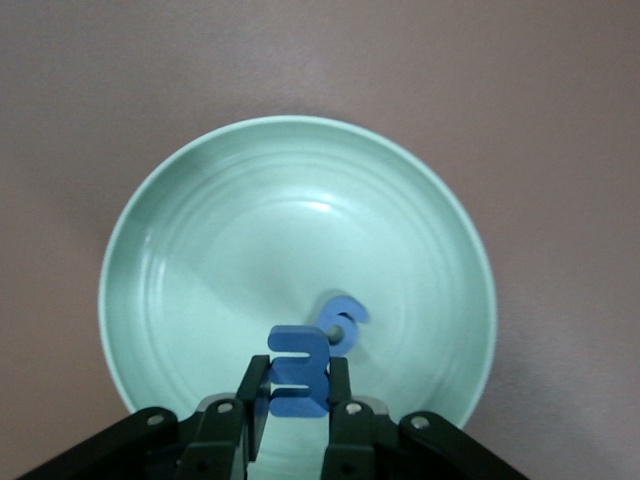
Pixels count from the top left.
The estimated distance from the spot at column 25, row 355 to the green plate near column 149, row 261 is 110 mm.
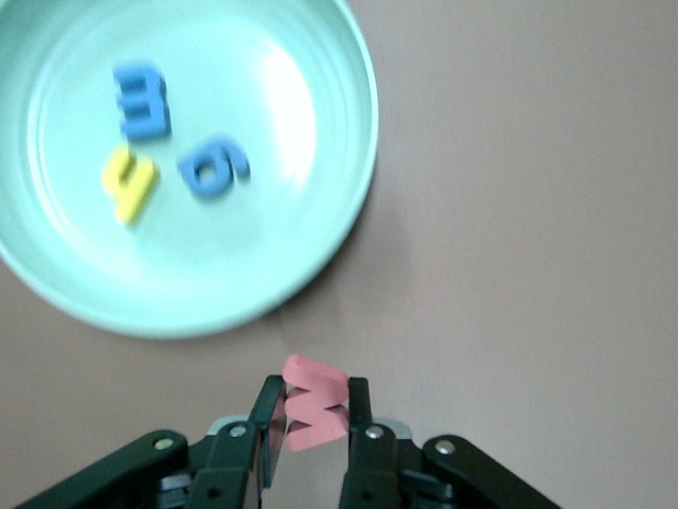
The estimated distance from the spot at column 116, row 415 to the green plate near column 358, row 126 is 195 mm.
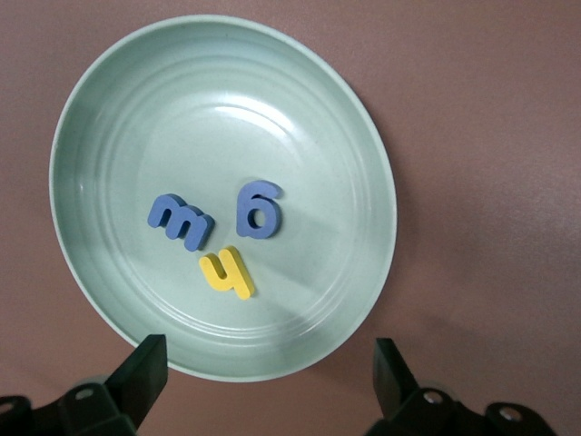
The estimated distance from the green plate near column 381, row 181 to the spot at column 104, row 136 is 164 mm.
